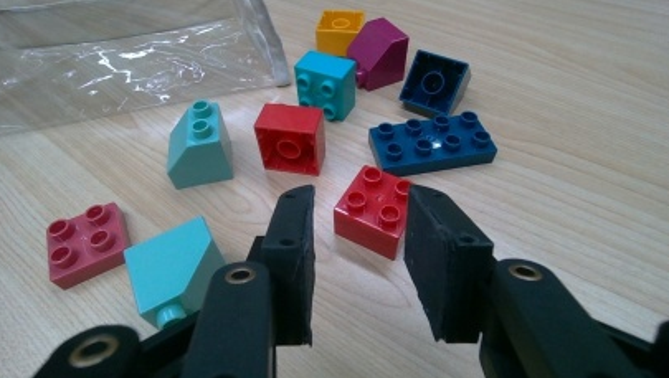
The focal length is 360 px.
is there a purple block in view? yes, there is
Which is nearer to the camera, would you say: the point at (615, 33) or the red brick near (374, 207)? the red brick near (374, 207)
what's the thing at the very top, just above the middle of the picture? a yellow-orange toy block
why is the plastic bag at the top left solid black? it isn't, it's clear
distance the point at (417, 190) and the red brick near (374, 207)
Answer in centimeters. approximately 6.5 centimeters
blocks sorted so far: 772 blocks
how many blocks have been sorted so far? 772 blocks have been sorted so far.
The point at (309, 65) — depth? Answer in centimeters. approximately 20.8 centimeters
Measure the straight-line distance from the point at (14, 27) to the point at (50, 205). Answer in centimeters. approximately 23.7 centimeters
